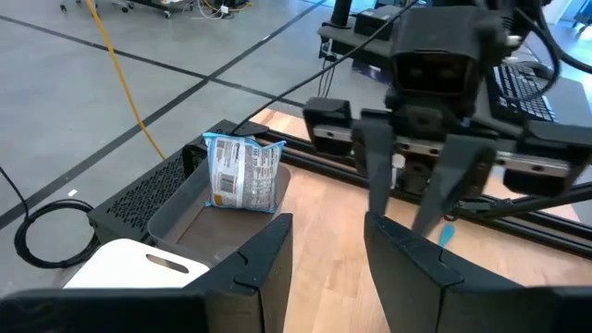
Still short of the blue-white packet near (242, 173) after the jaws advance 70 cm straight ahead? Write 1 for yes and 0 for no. 0
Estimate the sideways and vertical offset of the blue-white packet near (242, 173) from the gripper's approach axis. 9.5 cm left and 10.4 cm down
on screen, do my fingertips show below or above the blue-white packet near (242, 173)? below
